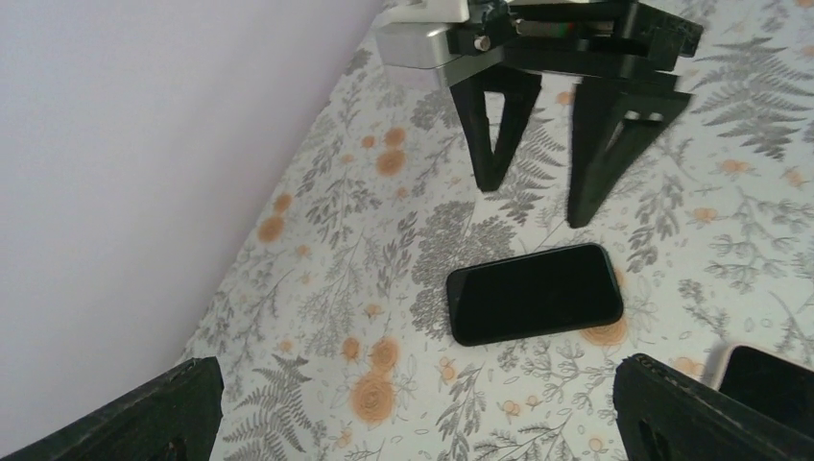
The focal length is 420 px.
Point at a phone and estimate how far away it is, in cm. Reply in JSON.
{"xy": [540, 293], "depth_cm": 38.4}
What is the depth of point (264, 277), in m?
0.514
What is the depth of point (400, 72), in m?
0.178
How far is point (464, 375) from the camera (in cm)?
37.8
